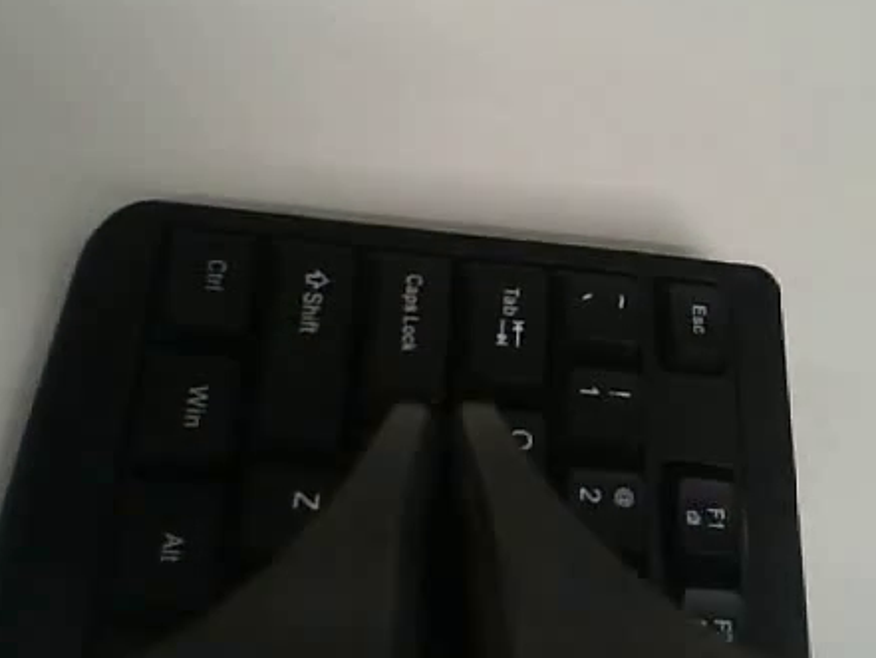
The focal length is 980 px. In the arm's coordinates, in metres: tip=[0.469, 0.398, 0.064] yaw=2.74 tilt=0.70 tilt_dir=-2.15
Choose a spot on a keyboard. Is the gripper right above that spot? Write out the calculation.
Keyboard: pixel (235, 346)
Spot straight below the gripper: (375, 549)
Error right in the picture ≈ -0.028 m
Error up in the picture ≈ 0.034 m
Picture right, in the arm's axes = (cos(yaw), sin(yaw)) = (cos(2.74), sin(2.74)) = (-0.920, 0.391)
Picture up, in the arm's axes = (-sin(yaw), cos(yaw)) = (-0.391, -0.920)
Move = error right × picture right + error up × picture up = -0.028 × (-0.920, 0.391) + 0.034 × (-0.391, -0.920) = (0.012, -0.042) m
Target = tip + move = (0.469, 0.398) + (0.012, -0.042) = (0.481, 0.356) m
Length of the move = √(0.012² + (-0.042)²) = 0.044 m
Lined up (within 0.02 m)? 0.044 ≥ 0.02, so no
